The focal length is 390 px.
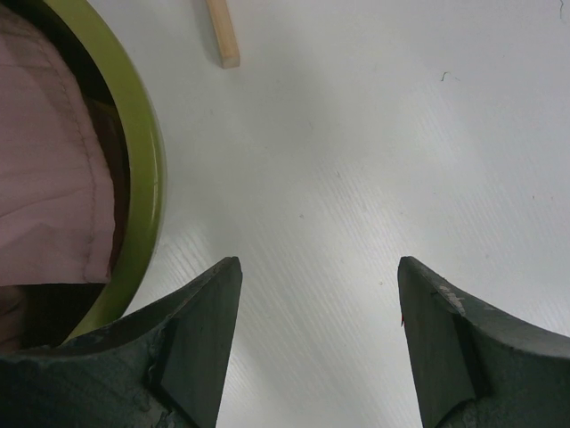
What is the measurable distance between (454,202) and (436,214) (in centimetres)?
1.9

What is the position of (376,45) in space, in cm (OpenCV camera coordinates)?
(7.3, -13.3, 30.0)

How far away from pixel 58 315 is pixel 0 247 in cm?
3.4

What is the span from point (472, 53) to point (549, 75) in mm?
81

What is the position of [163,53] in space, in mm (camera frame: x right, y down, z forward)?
(-85, -112, 280)

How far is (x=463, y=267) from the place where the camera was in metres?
0.32

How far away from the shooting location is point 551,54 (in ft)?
1.06

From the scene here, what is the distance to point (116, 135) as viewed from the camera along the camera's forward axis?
0.461 feet

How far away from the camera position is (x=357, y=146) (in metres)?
0.30

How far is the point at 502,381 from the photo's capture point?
60 millimetres

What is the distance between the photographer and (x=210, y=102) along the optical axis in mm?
285

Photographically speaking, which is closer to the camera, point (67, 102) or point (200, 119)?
point (67, 102)

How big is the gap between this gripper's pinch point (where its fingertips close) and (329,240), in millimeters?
154

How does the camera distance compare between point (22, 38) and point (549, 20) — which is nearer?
point (22, 38)

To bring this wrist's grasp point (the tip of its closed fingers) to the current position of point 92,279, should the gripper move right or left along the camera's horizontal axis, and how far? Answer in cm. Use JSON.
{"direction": "left", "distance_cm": 6.9}

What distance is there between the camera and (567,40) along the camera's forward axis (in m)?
0.32

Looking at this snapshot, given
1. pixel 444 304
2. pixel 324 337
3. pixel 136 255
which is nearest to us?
pixel 444 304

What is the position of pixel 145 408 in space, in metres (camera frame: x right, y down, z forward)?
(-0.025, 0.035, 0.072)

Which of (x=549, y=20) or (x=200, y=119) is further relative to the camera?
(x=549, y=20)

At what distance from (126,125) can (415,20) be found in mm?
273

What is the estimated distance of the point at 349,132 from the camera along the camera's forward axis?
0.30 metres

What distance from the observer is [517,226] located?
12.77 inches

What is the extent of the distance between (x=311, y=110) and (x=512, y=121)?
0.18m

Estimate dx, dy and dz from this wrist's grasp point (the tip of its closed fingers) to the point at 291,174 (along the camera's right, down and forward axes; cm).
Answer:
(-0.8, -4.9, 14.6)

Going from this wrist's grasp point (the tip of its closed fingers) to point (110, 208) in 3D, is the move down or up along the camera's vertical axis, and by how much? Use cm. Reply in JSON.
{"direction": "up", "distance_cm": 2.1}

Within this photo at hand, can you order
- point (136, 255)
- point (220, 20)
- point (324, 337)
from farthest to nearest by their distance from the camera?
1. point (324, 337)
2. point (220, 20)
3. point (136, 255)

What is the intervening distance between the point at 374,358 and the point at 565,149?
10.13 inches
